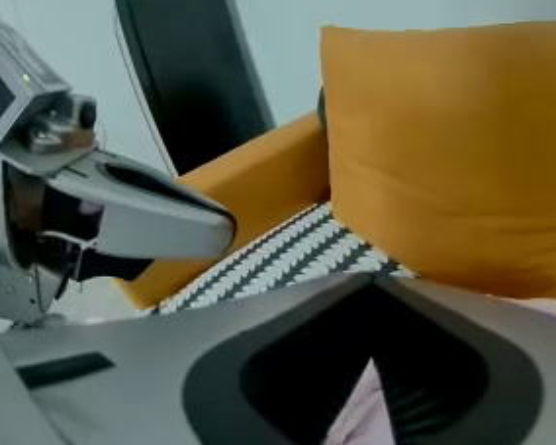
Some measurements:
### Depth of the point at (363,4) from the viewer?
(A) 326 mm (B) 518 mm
B

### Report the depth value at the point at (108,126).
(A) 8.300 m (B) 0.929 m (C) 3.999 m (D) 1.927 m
D

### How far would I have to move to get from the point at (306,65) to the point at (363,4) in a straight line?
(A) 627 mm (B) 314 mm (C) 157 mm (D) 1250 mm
B

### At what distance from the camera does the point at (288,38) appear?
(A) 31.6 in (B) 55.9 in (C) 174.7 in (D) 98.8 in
A

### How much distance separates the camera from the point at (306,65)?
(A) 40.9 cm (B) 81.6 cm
B

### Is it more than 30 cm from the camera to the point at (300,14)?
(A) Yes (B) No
A

